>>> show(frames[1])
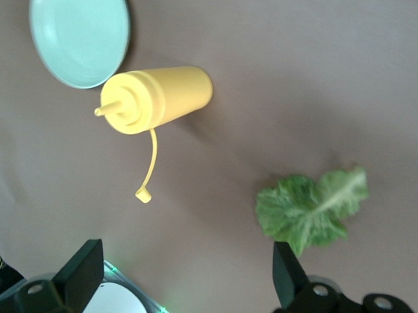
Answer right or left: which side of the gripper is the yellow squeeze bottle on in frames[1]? Left
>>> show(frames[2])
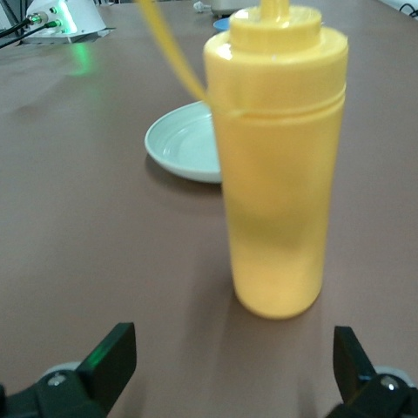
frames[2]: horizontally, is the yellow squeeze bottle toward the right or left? Right
